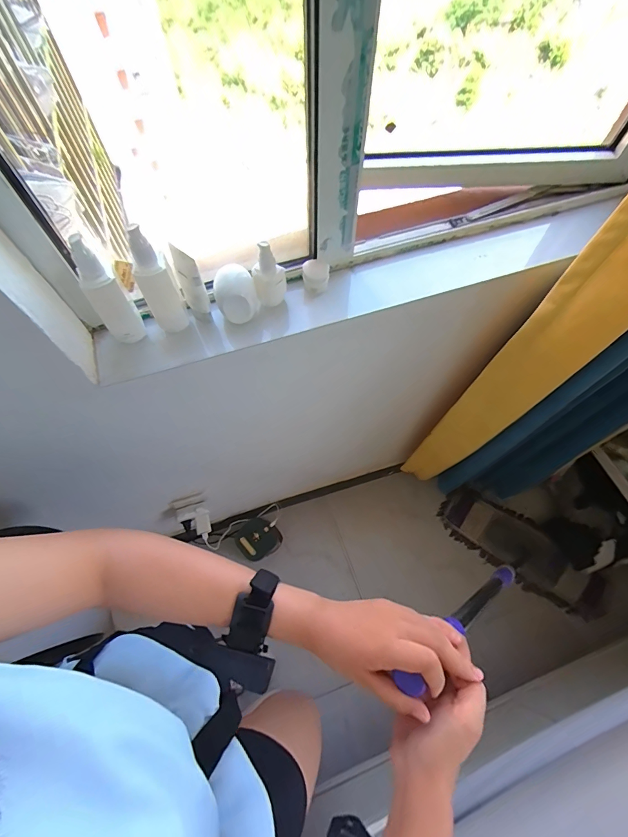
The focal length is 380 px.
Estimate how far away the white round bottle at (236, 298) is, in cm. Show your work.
Endpoints: (227, 264), (243, 324)
Physical span ≈ 8.5 cm
Apparent span = √((243 − 227)² + (324 − 264)²) = 62 px
Distance from the camera = focal length × physical span / apparent span = 380 × 8.5 / 62 = 52.1 cm
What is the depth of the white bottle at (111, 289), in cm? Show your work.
Endpoints: (68, 237), (137, 342)
Physical span ≈ 15.8 cm
Apparent span = √((137 − 68)² + (342 − 237)²) = 126 px
Distance from the camera = focal length × physical span / apparent span = 380 × 15.8 / 126 = 47.7 cm
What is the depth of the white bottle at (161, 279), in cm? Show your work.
Endpoints: (128, 226), (179, 332)
Physical span ≈ 15.4 cm
Apparent span = √((179 − 128)² + (332 − 226)²) = 118 px
Distance from the camera = focal length × physical span / apparent span = 380 × 15.4 / 118 = 49.6 cm
